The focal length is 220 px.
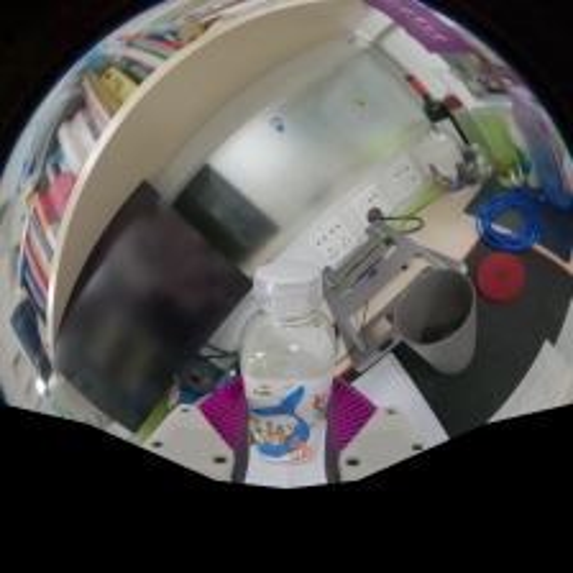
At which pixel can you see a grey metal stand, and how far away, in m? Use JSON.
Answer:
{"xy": [379, 277], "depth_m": 0.344}

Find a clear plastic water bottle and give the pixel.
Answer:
(285, 384)

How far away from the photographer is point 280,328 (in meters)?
0.10

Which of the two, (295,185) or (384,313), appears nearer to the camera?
(384,313)

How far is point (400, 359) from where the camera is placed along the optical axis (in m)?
0.26

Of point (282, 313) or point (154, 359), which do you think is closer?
point (282, 313)

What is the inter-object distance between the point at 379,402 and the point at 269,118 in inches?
21.10

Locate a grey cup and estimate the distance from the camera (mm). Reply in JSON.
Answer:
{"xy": [448, 346], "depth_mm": 143}

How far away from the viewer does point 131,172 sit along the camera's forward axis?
28.0 centimetres

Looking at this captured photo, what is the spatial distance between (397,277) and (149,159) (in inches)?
19.88

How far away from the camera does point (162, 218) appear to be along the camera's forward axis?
35.8 centimetres

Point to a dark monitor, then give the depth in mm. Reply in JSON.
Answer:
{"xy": [141, 333], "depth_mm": 388}

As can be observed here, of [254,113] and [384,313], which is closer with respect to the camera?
[384,313]

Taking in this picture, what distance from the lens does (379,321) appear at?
1.106ft

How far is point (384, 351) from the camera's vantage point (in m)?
0.29

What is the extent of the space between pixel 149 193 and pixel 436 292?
0.48 m

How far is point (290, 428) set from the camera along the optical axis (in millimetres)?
108

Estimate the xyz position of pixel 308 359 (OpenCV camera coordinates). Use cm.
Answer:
(0.9, 3.3, 9.6)

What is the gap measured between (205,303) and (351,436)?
15.48 inches

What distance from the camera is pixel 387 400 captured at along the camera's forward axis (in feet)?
0.76

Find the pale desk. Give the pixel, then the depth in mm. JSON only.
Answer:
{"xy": [454, 228], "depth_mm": 321}

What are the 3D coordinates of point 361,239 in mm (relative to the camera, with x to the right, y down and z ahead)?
(160, -100, 459)
